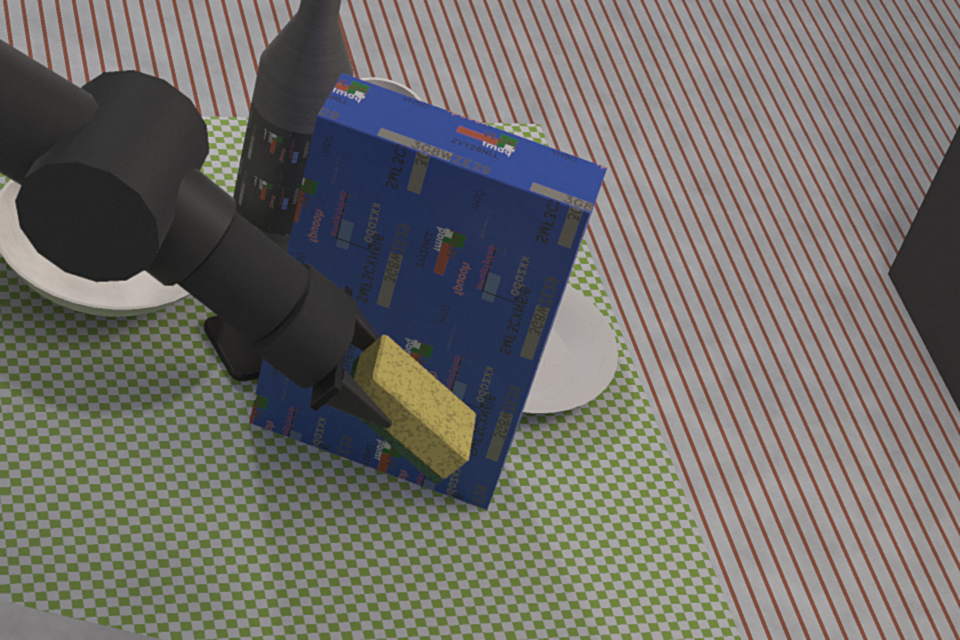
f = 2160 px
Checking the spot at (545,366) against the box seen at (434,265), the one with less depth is the box seen at (434,265).
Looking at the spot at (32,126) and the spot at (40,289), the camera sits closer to the spot at (32,126).
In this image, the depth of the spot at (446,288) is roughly 5.1 feet.
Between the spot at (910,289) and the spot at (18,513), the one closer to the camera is the spot at (18,513).
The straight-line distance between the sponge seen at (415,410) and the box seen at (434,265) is 0.5 feet.
